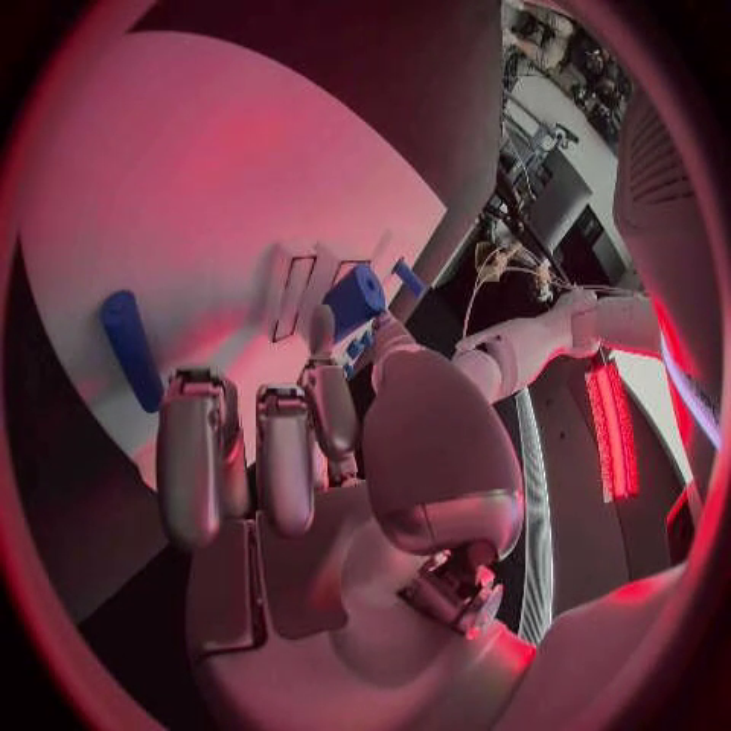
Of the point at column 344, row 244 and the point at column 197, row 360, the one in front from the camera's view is the point at column 197, row 360.
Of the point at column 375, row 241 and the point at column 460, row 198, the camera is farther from the point at column 460, row 198.
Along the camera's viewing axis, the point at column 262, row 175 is six centimetres out.
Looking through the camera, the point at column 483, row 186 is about thirty-four centimetres away.
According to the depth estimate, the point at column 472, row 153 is nineteen centimetres from the camera.
